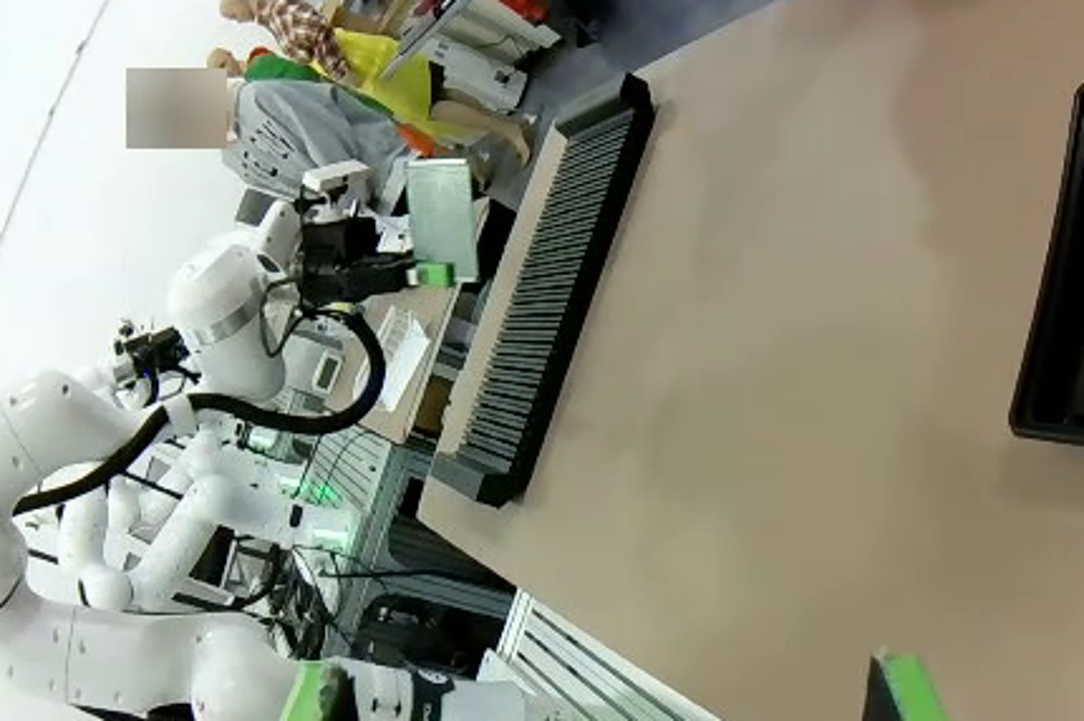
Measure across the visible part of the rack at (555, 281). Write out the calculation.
Physical size ~ 47.2 cm
Edge pixels: (473, 496), (623, 79)
Apparent size = sqrt((623 - 473)**2 + (496 - 79)**2) = 443 px
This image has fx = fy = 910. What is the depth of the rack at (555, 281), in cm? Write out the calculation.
Distance = focal length * physical size / apparent size = 910 * 47.2 / 443 = 97.0 cm
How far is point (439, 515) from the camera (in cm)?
112.6
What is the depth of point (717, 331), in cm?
70.7
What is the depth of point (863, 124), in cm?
61.6
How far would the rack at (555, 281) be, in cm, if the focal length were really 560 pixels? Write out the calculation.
Distance = focal length * physical size / apparent size = 560 * 47.2 / 443 = 59.7 cm
